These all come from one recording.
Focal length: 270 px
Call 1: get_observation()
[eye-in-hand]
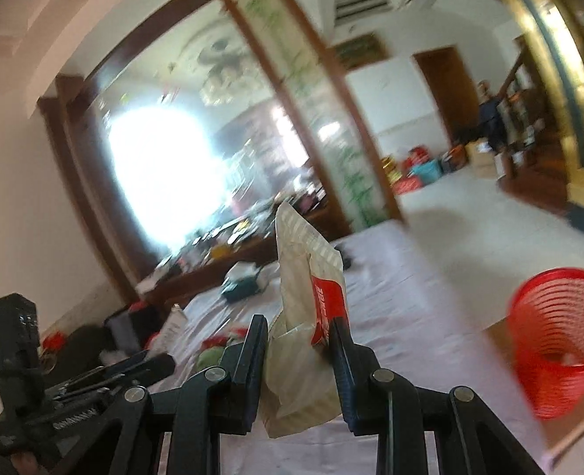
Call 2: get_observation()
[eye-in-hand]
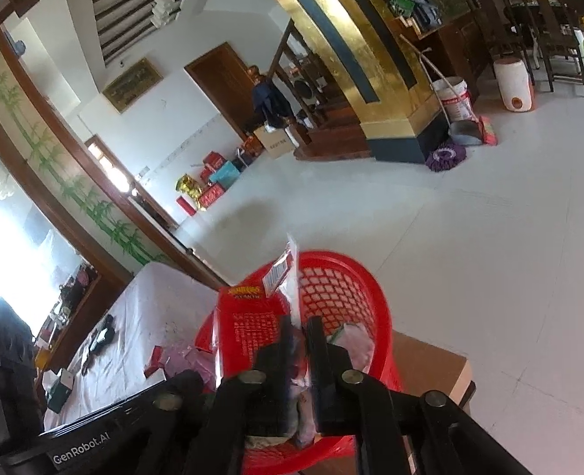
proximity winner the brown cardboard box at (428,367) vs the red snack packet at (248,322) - the red snack packet
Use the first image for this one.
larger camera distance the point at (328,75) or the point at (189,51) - the point at (189,51)
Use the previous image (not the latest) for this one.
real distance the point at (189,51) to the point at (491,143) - 3.40 m
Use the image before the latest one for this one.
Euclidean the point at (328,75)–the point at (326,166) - 0.44 m
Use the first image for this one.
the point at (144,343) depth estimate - 1.33 m
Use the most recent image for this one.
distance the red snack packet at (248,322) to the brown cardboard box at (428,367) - 0.26 m
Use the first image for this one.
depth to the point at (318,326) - 0.11 m
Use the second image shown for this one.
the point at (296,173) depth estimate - 2.81 m
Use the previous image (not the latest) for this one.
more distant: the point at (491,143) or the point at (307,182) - the point at (491,143)
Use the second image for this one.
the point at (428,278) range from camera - 1.05 m
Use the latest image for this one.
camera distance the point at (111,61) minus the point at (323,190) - 0.75 m
